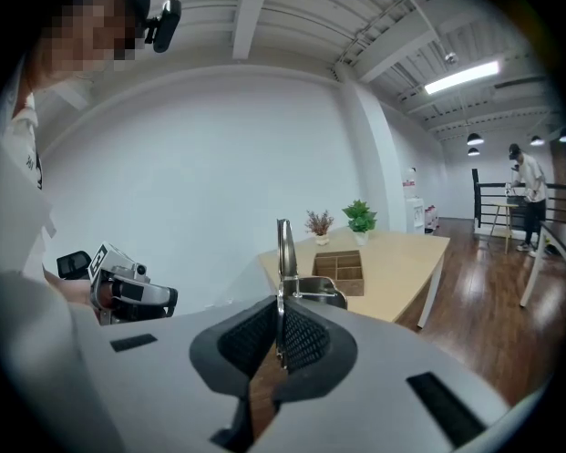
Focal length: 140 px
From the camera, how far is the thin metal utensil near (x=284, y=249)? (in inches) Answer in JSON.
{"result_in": 4.9}
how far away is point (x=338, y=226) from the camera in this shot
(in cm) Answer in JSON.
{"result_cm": 142.0}
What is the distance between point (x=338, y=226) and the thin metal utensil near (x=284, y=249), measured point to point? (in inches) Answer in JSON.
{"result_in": 56.1}
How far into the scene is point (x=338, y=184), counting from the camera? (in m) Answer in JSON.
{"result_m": 1.389}
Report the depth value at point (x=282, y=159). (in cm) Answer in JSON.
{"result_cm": 116.1}
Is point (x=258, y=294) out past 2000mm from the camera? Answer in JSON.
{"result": false}
